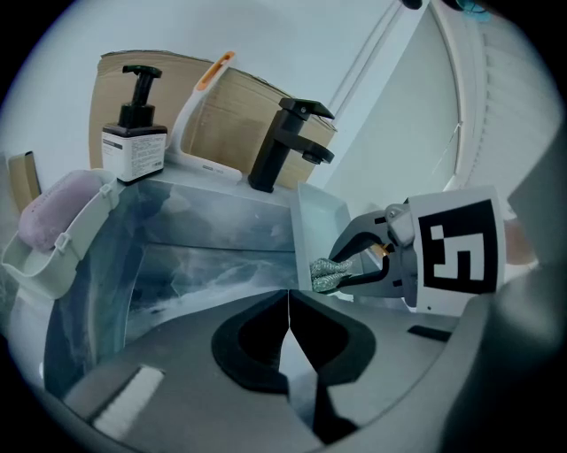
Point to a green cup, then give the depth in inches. no green cup visible
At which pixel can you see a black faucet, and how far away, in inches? (288, 142), 6 inches
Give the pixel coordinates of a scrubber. (330, 275)
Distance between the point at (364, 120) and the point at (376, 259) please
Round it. roughly 16 inches
